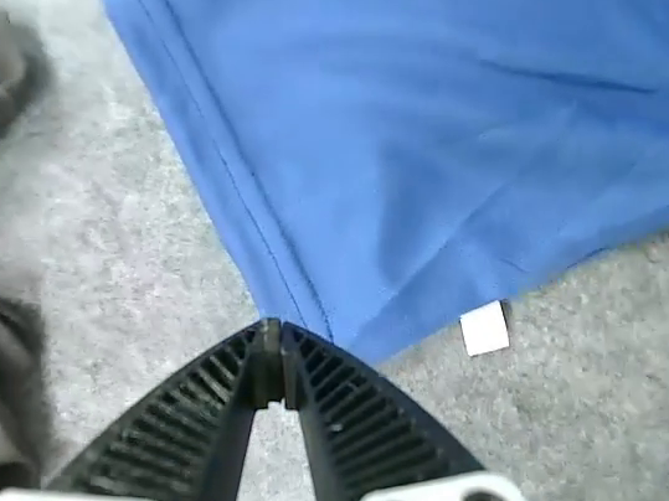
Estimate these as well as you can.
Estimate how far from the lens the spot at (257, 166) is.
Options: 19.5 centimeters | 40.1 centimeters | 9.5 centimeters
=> 19.5 centimeters
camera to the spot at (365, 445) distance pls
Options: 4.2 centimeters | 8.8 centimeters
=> 8.8 centimeters
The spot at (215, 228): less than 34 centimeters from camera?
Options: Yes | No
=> Yes
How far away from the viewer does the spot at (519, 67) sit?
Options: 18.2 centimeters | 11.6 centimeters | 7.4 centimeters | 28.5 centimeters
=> 18.2 centimeters
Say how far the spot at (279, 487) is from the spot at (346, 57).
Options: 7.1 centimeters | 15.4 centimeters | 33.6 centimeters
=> 15.4 centimeters
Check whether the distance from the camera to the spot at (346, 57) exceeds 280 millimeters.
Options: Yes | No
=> No
